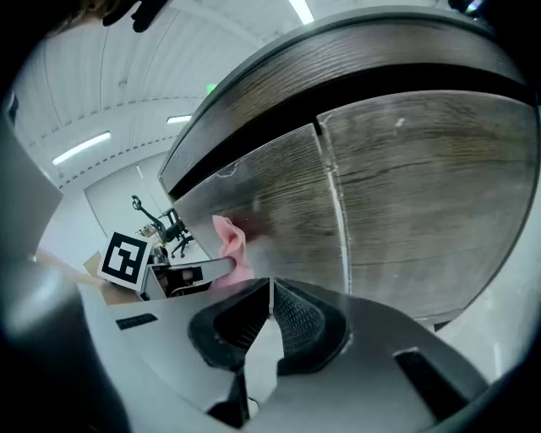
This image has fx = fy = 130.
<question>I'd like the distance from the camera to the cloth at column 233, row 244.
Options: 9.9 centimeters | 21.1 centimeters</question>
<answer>21.1 centimeters</answer>
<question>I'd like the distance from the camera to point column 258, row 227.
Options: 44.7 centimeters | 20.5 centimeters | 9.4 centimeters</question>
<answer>20.5 centimeters</answer>
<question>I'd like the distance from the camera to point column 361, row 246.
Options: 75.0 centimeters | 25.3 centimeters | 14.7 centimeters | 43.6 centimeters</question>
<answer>14.7 centimeters</answer>
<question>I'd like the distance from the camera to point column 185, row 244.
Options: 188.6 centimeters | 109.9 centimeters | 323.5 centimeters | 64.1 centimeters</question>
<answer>188.6 centimeters</answer>
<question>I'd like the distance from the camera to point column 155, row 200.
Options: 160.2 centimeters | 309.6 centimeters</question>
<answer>309.6 centimeters</answer>
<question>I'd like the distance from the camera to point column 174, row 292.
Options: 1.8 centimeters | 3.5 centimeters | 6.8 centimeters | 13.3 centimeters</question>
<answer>13.3 centimeters</answer>
